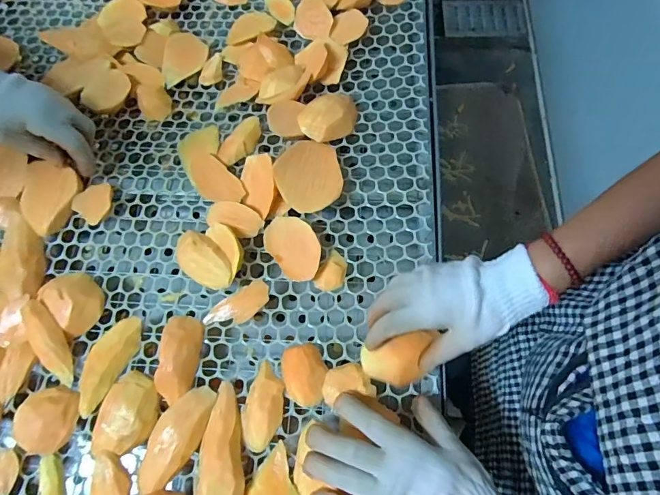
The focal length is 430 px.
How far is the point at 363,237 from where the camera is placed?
50.3 cm

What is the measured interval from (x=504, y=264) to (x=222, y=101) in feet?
1.384

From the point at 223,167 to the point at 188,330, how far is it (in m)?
0.199

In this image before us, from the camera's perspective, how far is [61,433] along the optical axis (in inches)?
17.09

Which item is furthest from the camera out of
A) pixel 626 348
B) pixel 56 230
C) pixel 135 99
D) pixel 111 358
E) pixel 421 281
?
pixel 135 99

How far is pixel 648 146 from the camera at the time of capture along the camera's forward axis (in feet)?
4.347

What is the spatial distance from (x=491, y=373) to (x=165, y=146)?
509mm

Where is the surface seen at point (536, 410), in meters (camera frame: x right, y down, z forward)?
(0.163, 0.129, 0.333)

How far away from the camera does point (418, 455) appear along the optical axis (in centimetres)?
35.0

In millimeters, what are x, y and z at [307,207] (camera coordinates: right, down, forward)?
(-25, -45, 479)

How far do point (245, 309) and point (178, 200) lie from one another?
16.9 cm

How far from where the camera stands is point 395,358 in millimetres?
421

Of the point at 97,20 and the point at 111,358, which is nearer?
the point at 111,358

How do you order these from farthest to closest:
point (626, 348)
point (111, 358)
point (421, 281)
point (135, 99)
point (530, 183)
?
point (530, 183), point (135, 99), point (111, 358), point (421, 281), point (626, 348)

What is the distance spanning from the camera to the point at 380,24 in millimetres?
622

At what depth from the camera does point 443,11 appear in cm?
165.3

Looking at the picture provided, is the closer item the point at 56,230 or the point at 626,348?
the point at 626,348

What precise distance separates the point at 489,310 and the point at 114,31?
613 millimetres

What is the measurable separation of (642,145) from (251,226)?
1.403m

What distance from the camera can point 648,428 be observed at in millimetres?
216

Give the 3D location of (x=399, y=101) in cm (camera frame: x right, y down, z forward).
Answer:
(9.3, -19.5, 56.7)

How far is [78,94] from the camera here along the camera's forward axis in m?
0.580
